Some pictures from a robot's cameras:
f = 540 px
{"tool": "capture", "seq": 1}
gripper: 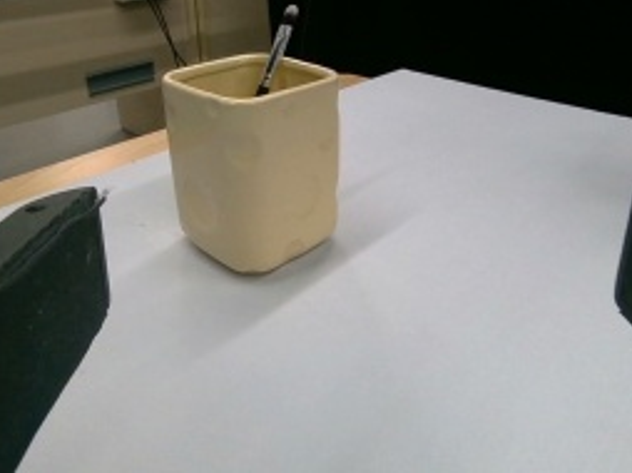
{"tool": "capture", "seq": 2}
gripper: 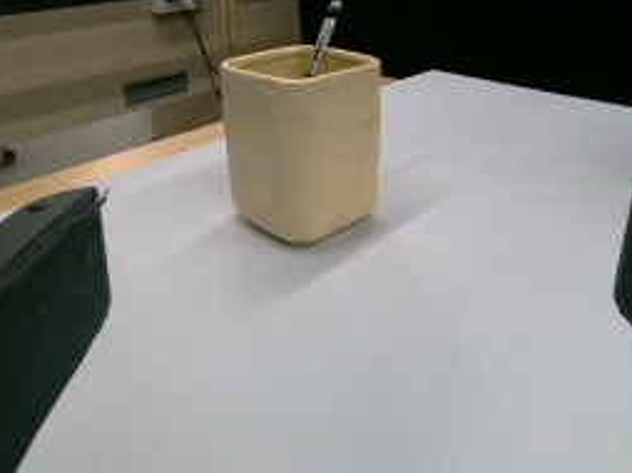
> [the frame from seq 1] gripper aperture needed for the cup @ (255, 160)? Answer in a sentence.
It's about 96 mm across.
